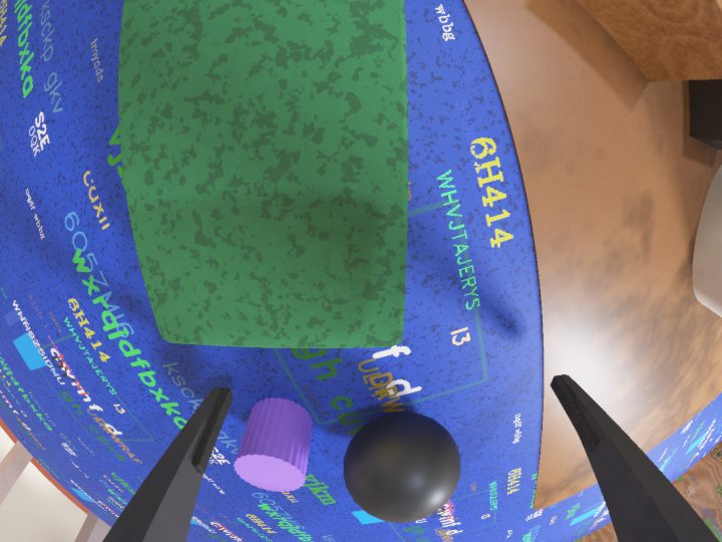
Which has the lower depth value, the sponge at (268, 169) or the cap at (275, 446)?
sponge
Is the ball at (401, 467) farther from the camera than the point at (112, 451)?
No.
Which of the point at (467, 169) or the point at (528, 345) is the shorter distance from the camera?
point at (467, 169)
What's the difference between how far the point at (110, 468) is and how far the point at (512, 391) is from the camera? Measure in metres. Digits only.
0.033
How far away from the viewer does the point at (120, 280) sit? Measure in metres. Digits only.
0.089
How far is it from the ball at (401, 467) over to the sponge at (268, 169)? Measure in metres. Digits only.
0.081
